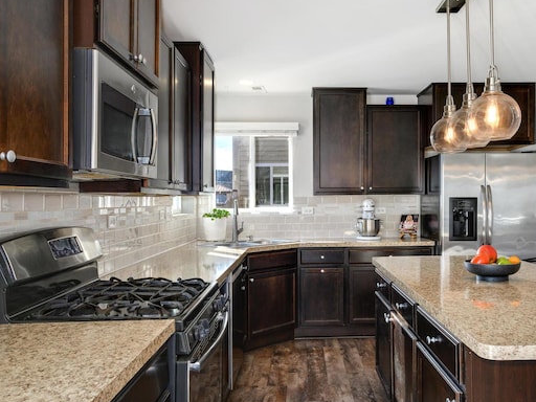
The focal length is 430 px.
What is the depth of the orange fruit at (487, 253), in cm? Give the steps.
Edges: (476, 254), (497, 254)
Real size ≈ 10.7 cm
Size in the image = 497 - 476 = 21 px
Depth = focal length · real size / size in the image = 430 · 10.7 / 21 = 219.1 cm
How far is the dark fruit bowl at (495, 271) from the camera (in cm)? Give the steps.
Edges: (464, 266), (520, 268)
Real size ≈ 27.0 cm
Size in the image = √((520 - 464)² + (268 - 266)²) = 56 px
Depth = focal length · real size / size in the image = 430 · 27.0 / 56 = 207.3 cm
